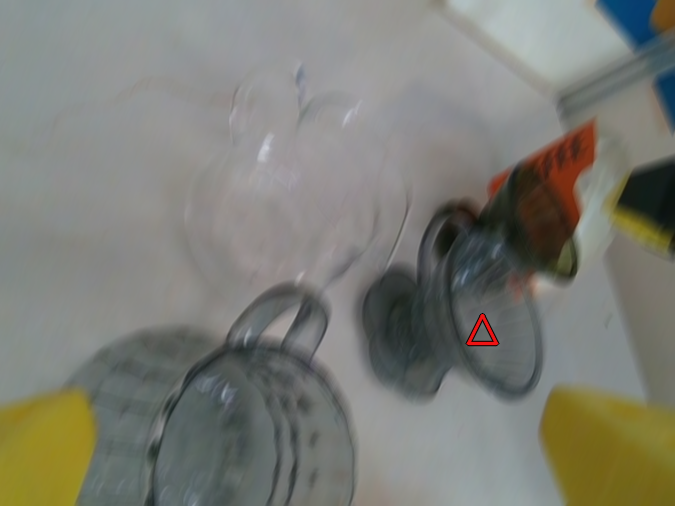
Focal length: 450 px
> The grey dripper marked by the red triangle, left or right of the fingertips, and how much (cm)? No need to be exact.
right: 12 cm
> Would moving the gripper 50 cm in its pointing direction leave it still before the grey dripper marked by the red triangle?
no
